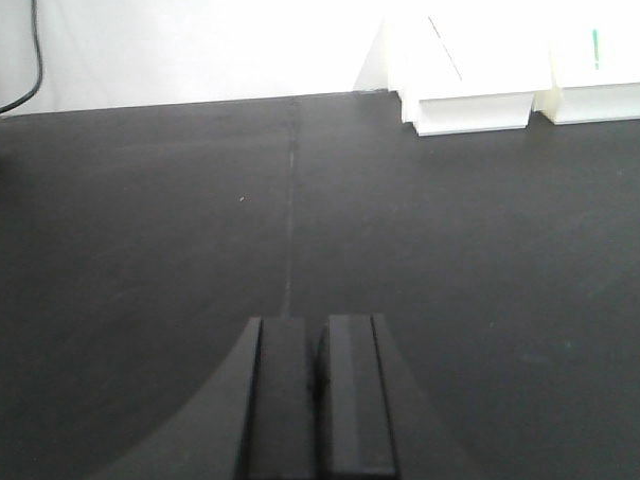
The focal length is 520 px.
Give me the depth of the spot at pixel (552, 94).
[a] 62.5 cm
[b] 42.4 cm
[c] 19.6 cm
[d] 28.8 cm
a
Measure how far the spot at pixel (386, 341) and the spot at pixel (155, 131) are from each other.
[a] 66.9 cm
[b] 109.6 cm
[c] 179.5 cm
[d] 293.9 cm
a
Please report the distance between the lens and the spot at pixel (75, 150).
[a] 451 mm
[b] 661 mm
b
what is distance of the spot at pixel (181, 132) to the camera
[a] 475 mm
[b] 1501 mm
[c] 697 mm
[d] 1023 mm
c
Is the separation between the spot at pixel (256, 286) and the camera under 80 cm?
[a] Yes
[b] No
a
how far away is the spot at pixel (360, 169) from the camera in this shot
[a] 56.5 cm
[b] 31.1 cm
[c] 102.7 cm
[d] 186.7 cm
a
